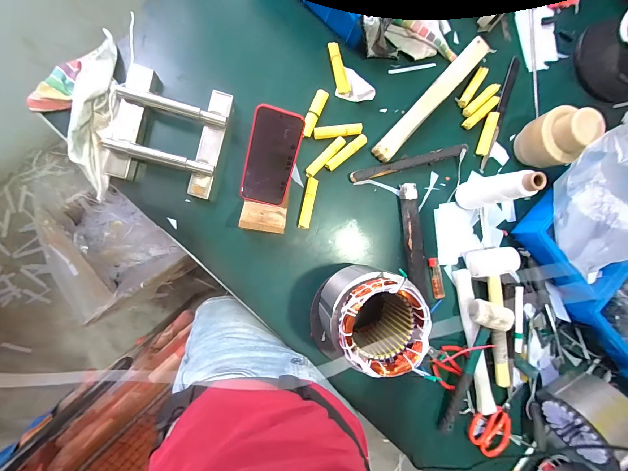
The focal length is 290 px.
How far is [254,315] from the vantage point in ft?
1.877

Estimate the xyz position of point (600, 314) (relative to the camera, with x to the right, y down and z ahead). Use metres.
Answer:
(0.583, 0.162, 0.583)

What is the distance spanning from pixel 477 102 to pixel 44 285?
5.126 ft

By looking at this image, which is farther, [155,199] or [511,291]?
[511,291]

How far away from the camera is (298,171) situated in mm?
561

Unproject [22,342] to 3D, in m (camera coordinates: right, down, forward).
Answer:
(-1.122, 0.411, 1.099)

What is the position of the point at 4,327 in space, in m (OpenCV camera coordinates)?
(-1.175, 0.349, 1.082)

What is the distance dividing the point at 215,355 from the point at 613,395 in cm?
72.0

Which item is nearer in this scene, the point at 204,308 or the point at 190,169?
the point at 190,169

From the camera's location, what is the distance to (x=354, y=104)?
0.587 meters

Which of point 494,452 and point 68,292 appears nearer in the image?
point 494,452

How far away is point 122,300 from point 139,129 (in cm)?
50.7

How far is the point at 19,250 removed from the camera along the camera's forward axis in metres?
1.073

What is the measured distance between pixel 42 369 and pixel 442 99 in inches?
64.64

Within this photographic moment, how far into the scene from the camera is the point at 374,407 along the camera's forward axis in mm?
602

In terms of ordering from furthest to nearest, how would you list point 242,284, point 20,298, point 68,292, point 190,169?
1. point 20,298
2. point 68,292
3. point 242,284
4. point 190,169

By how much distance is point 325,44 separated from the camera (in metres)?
0.564

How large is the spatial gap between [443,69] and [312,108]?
29.7cm

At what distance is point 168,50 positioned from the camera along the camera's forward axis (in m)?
0.535

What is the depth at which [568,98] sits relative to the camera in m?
0.711

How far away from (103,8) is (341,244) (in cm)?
101.7

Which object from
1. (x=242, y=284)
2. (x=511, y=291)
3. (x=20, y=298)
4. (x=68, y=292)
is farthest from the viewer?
(x=20, y=298)

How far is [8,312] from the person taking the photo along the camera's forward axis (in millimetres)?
1083
